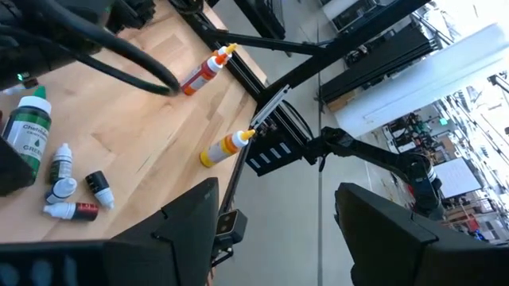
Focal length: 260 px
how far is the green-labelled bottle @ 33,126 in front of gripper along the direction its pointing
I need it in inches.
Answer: 6.0 in
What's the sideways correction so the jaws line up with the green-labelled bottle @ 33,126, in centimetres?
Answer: left: 23.8 cm
